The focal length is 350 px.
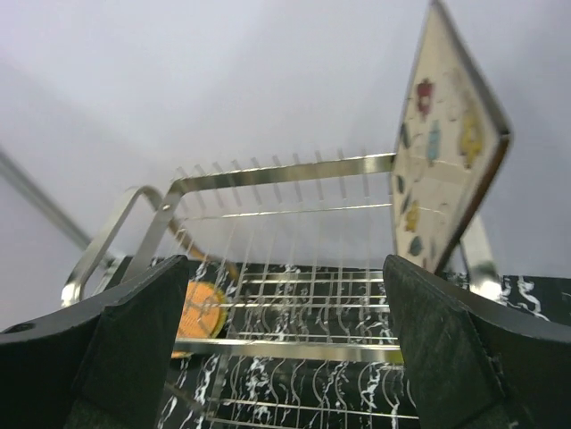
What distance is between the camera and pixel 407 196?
374 millimetres

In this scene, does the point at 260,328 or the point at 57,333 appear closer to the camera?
the point at 57,333

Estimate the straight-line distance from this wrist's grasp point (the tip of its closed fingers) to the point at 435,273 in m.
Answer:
0.157

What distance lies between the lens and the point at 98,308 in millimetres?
89

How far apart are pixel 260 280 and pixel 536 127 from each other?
58.4cm

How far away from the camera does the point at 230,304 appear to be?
2.519 ft

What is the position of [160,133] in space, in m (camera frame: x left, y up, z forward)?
(0.223, 0.146, 0.602)

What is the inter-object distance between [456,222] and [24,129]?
2.606 feet

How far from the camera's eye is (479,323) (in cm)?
7.5

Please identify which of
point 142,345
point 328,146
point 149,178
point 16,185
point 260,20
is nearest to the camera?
point 142,345

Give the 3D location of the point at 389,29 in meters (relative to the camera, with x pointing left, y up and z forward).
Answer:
(-0.115, 0.216, 0.397)

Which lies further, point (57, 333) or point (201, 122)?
point (201, 122)

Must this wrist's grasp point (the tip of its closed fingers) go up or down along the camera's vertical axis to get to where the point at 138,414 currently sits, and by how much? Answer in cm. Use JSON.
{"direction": "down", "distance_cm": 3.8}

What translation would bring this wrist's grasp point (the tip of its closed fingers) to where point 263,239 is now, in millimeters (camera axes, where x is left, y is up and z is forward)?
(54, -26, 625)

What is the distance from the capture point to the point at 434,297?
97 millimetres

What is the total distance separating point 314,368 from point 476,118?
1.853 feet

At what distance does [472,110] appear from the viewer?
0.206m

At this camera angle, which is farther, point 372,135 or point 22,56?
point 22,56

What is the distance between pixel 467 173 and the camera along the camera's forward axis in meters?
0.216

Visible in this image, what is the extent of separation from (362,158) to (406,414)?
42.0 cm

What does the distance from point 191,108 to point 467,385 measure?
0.547 m

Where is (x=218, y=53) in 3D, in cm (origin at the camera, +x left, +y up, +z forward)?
(9.5, 22.2, 46.7)

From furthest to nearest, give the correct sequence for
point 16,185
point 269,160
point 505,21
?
1. point 16,185
2. point 269,160
3. point 505,21

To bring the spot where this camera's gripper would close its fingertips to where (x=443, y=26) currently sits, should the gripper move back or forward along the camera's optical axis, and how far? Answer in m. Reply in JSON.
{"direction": "forward", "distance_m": 0.116}

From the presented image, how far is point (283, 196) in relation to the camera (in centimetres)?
64.7

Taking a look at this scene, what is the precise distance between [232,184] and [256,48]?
18.4 centimetres

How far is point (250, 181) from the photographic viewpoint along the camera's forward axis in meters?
0.498
